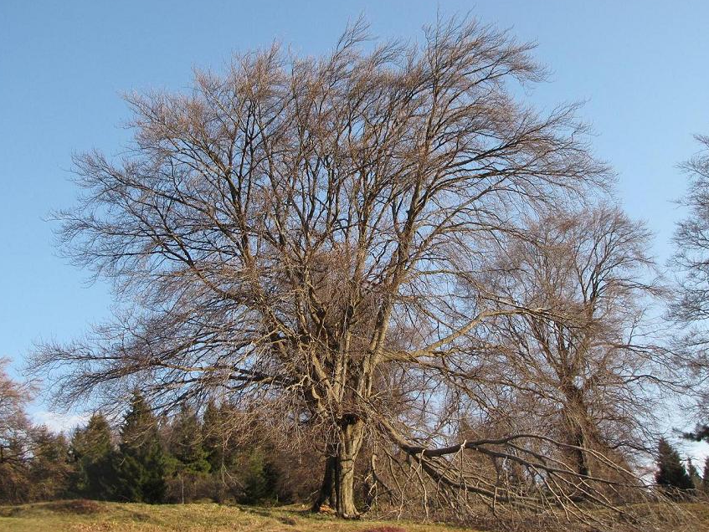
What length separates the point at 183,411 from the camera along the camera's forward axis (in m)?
13.9

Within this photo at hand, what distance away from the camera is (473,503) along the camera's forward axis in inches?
517

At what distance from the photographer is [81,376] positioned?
14.2 metres

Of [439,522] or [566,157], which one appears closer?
[439,522]

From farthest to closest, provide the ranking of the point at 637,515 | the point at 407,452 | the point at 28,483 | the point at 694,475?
the point at 28,483
the point at 694,475
the point at 407,452
the point at 637,515

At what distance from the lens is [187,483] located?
33905 millimetres

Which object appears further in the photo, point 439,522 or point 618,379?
point 618,379

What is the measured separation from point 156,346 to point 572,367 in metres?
10.8

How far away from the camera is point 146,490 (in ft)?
110

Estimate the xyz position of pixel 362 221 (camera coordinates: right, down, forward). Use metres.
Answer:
(0.16, -0.95, 15.43)

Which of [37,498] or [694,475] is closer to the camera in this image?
[694,475]

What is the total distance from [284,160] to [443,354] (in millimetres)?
5276

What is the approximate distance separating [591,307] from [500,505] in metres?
6.04

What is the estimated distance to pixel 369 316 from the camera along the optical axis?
581 inches

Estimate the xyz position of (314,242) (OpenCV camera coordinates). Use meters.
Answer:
(-0.82, -0.47, 14.81)

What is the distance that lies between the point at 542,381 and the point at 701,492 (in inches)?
144

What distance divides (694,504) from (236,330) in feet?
35.2

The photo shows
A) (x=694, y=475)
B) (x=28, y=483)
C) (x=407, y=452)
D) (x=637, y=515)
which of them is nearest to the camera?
(x=637, y=515)

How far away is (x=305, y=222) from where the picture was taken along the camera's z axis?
49.8 ft

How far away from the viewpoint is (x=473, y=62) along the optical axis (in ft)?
51.8

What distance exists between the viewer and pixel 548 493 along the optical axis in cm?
1253

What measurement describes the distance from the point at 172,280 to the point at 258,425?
3154 mm

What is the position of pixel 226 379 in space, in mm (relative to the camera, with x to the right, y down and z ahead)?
(-2284, 2021, 12955)
